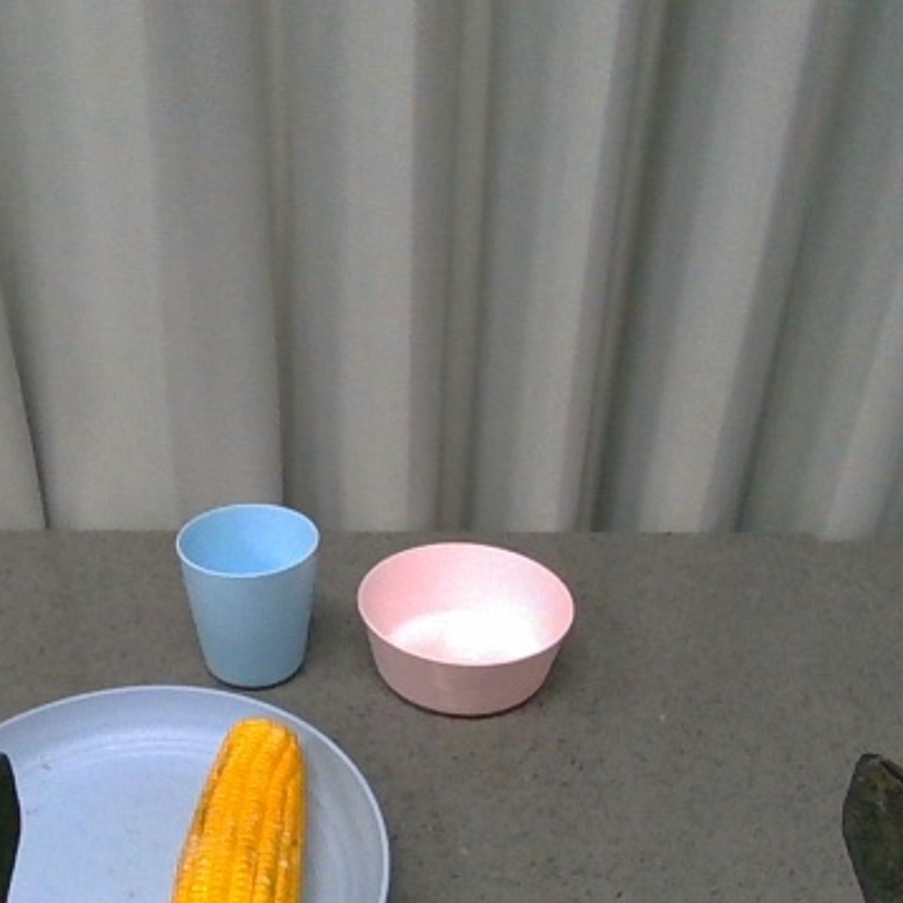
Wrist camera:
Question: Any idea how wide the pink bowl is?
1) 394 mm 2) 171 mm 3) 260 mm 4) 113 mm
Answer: 4

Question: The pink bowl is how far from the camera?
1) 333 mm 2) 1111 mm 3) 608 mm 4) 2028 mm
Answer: 3

